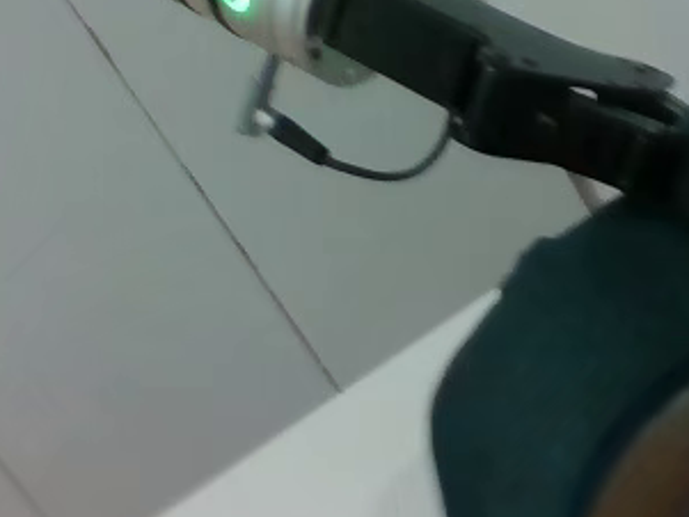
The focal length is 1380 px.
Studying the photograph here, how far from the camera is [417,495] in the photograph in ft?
2.36

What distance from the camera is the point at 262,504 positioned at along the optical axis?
0.80m

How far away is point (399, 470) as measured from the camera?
748 millimetres

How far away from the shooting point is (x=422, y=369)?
32.65 inches

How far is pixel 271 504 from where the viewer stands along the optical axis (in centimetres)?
79.2

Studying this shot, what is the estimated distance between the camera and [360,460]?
780mm
